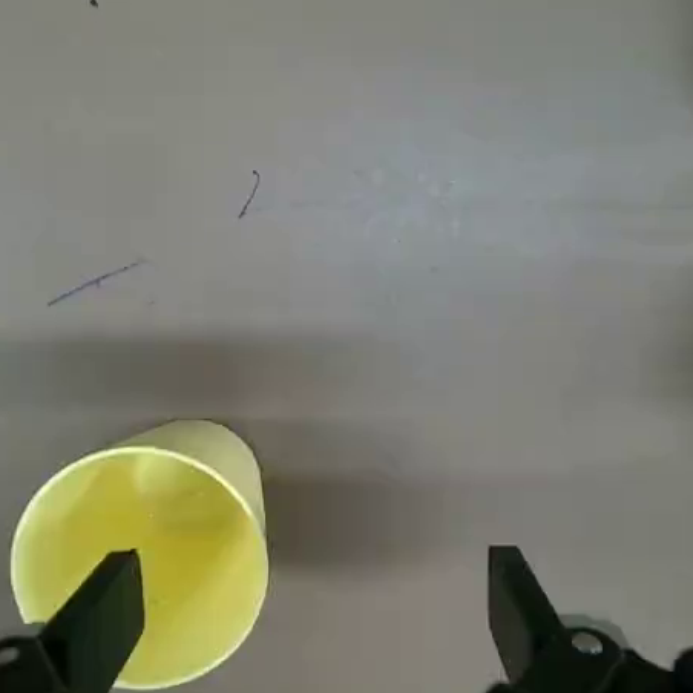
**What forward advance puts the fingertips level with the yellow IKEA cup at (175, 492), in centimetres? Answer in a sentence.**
Looking down the gripper's axis, the fingertips are behind the yellow IKEA cup at (175, 492) by 9.9 cm.

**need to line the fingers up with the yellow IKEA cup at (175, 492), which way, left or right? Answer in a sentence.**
From the hand's current position, the yellow IKEA cup at (175, 492) is to the left.

